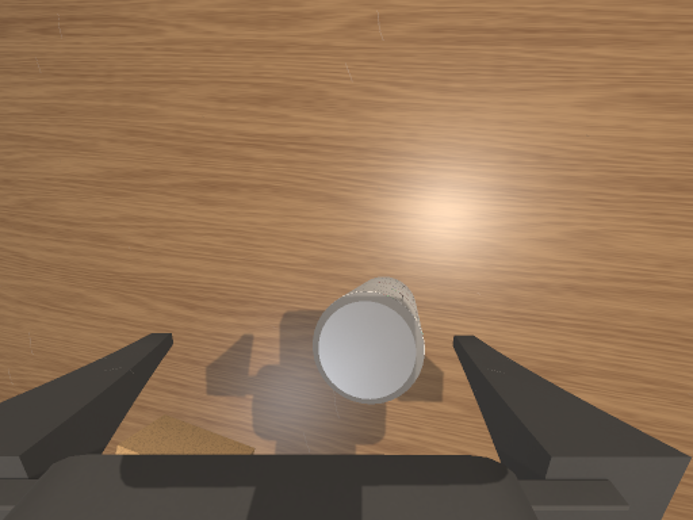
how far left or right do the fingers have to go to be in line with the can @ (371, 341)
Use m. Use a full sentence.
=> Relative to the jaws, the side-to-side position of the can @ (371, 341) is 0.024 m to the right.
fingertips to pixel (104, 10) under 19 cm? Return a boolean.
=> False
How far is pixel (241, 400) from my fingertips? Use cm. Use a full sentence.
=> Measured from the fingertips, pixel (241, 400) is 22.9 cm away.
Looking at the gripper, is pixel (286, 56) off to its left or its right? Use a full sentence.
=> For alignment with pixel (286, 56), the direction of travel is left.
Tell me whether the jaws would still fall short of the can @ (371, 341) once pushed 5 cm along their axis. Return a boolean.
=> False
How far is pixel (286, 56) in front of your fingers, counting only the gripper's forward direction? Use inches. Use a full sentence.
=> The axial distance from the jaws to pixel (286, 56) is 9.4 in.
